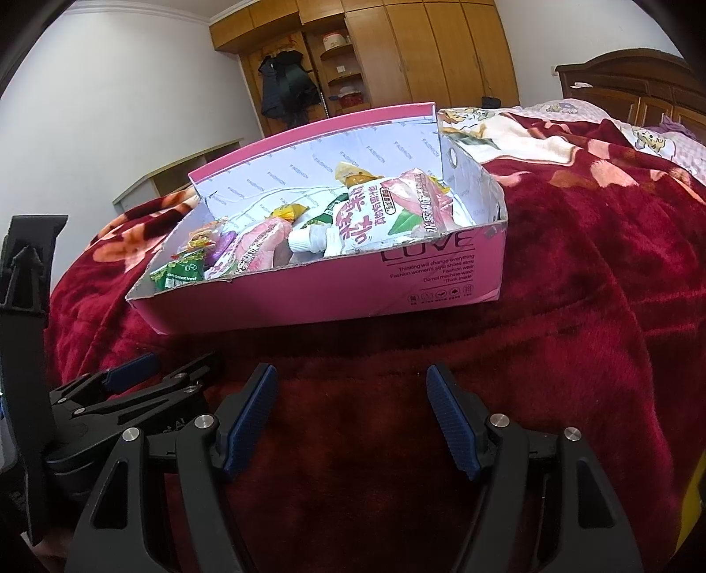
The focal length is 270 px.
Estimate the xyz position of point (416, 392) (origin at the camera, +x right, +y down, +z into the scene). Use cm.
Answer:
(2.9, 4.4, 11.7)

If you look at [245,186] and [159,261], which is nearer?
[159,261]

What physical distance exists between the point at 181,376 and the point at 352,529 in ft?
0.362

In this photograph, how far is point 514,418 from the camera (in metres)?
0.084

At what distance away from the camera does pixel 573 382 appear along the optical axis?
0.078 meters

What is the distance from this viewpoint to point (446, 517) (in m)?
0.070

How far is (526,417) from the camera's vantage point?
0.081 m

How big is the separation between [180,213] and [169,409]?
1.621 feet

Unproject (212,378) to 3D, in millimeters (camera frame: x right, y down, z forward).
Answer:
(-89, 52, 150)

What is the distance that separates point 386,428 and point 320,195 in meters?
0.241

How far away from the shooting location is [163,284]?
0.192 metres

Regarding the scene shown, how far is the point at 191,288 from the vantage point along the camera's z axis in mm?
145

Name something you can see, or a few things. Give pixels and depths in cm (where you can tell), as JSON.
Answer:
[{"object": "box", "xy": [374, 282], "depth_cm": 13.4}, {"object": "wooden headboard", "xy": [627, 84]}]

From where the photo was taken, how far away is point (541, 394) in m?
0.084

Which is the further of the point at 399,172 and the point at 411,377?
the point at 399,172

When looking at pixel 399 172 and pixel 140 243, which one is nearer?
pixel 399 172

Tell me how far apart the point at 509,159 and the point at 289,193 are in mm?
307

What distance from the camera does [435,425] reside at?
3.99 inches
